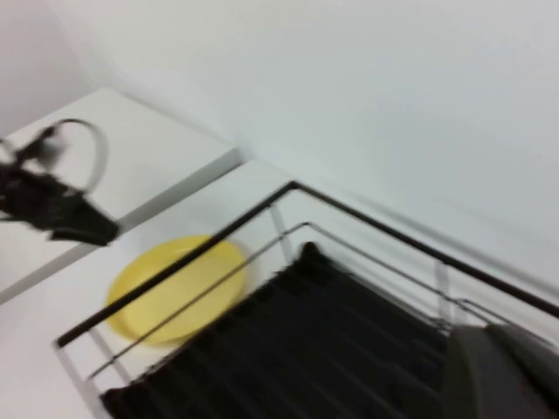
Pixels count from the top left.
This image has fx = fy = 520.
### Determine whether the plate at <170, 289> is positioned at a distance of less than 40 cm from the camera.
No

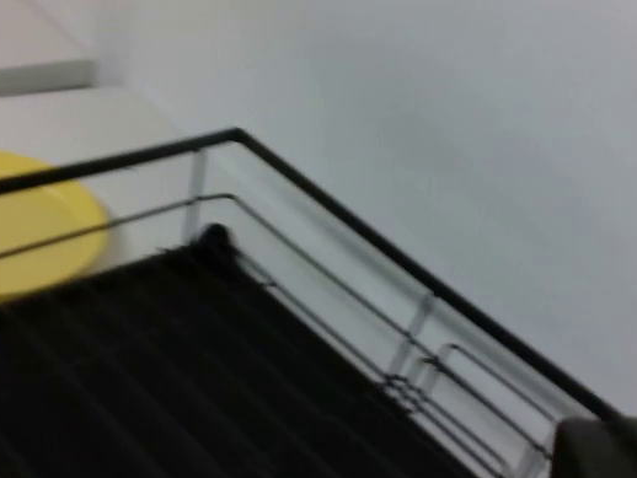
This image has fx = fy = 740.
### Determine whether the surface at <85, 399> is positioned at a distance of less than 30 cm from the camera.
No

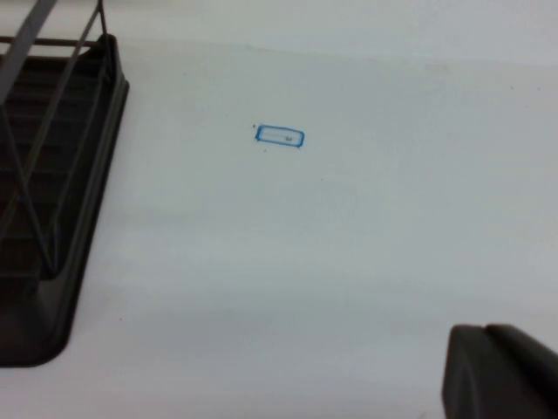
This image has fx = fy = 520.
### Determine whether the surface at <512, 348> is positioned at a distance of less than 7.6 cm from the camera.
No

